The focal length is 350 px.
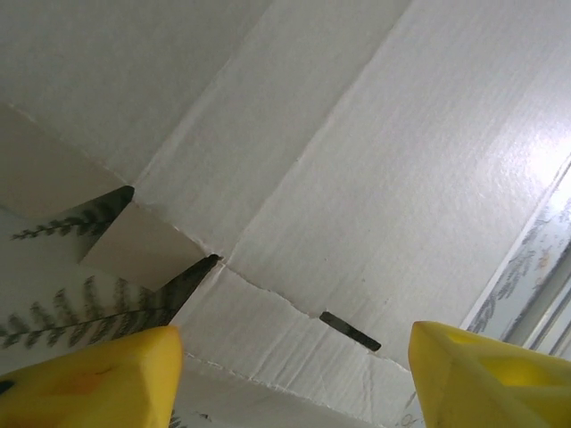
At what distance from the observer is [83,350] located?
0.254 ft

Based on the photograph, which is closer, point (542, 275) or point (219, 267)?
point (219, 267)

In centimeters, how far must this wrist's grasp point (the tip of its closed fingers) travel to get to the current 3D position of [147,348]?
3.7

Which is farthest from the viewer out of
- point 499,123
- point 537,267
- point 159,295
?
point 537,267

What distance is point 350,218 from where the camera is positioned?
5.49 inches

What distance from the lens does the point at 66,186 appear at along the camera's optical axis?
92 mm

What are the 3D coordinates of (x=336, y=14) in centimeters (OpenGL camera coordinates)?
(1.6, 6.8, -11.7)

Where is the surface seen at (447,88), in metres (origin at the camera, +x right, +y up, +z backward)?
(0.068, 0.054, -0.148)

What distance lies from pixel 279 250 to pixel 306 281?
19 millimetres

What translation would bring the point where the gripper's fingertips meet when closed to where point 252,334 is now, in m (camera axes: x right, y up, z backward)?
(-0.016, -0.011, -0.037)

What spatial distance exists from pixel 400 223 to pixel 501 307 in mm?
112

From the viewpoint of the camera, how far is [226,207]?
11.5 cm

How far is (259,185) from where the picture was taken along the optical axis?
0.12 m

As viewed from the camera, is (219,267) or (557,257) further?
(557,257)

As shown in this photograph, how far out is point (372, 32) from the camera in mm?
125

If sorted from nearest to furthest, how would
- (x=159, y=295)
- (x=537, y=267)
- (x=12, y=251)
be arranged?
(x=12, y=251) < (x=159, y=295) < (x=537, y=267)

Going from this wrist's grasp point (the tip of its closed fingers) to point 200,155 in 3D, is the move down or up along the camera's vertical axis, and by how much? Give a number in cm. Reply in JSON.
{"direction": "up", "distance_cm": 5.3}

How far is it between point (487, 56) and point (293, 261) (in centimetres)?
12.7

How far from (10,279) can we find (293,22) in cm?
11.1

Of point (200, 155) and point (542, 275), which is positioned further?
point (542, 275)

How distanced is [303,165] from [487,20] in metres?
0.11

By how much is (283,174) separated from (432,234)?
8.6cm

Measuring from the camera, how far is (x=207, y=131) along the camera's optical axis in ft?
0.35

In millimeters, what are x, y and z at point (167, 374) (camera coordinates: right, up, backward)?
(-30, -40, -86)

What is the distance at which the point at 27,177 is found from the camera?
0.289 ft

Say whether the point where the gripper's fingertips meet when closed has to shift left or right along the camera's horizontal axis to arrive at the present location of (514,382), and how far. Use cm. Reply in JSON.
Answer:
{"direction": "right", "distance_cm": 4.5}

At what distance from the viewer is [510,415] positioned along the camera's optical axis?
0.174 feet
